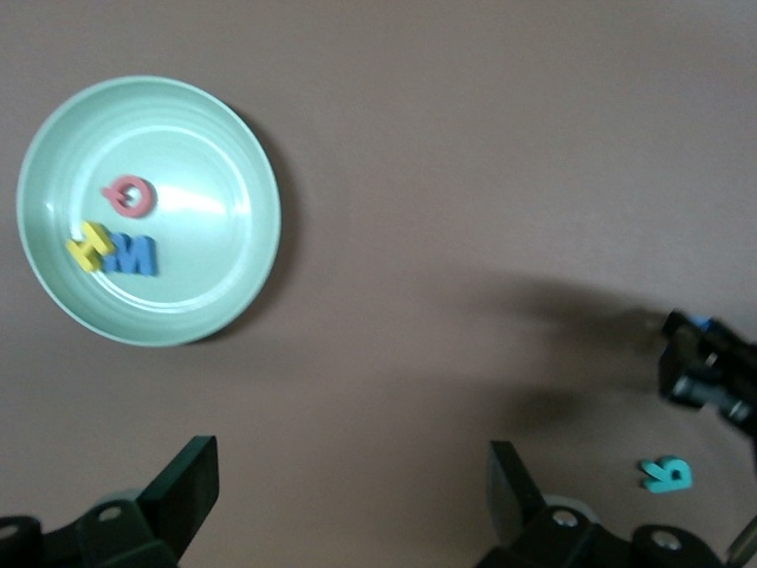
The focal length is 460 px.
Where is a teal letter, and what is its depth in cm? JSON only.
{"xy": [667, 475], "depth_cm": 36.8}
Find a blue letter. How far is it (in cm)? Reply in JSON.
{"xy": [130, 255], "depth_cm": 35.7}
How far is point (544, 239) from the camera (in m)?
0.361
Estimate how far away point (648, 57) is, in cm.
34.8
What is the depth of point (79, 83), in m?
0.359
